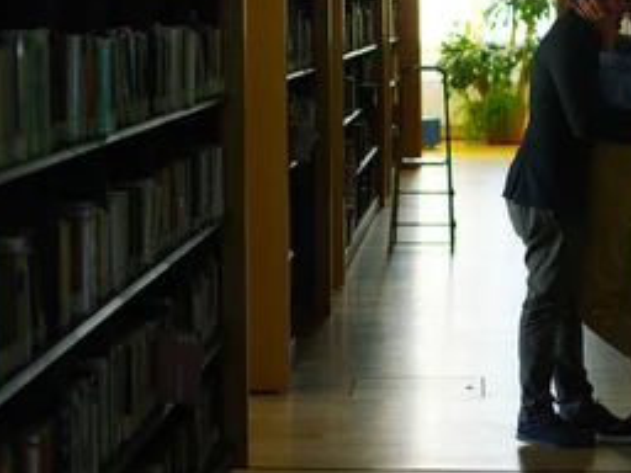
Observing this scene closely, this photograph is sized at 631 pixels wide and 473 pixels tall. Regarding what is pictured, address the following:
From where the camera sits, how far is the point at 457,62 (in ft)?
57.1

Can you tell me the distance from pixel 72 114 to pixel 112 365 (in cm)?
70

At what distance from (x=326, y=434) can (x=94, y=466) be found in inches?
90.9

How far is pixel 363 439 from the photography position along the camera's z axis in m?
6.26

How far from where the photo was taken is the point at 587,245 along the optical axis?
5.97 m

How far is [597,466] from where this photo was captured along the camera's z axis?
5871 mm

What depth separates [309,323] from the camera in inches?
332

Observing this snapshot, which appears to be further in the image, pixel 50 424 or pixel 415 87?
pixel 415 87

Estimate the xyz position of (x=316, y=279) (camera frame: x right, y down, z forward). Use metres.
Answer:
(0.01, 0.20, 8.55)

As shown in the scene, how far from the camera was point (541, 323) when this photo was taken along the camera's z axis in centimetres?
606

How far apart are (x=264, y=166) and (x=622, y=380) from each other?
1.69 metres

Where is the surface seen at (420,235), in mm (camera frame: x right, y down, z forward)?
(668, -7, 11783)

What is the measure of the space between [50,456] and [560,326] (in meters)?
2.77

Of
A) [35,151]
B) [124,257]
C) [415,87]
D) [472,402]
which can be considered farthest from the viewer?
[415,87]

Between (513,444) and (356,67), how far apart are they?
586cm

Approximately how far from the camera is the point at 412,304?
906 cm

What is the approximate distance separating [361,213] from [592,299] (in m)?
5.66

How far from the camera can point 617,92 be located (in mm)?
5854

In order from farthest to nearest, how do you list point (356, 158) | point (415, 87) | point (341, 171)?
point (415, 87)
point (356, 158)
point (341, 171)

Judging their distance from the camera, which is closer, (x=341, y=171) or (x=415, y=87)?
(x=341, y=171)

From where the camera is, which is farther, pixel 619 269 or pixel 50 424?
pixel 619 269

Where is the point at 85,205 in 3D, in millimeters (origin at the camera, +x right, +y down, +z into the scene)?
(-495, -67, 4029)

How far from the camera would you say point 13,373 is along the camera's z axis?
3.38 meters
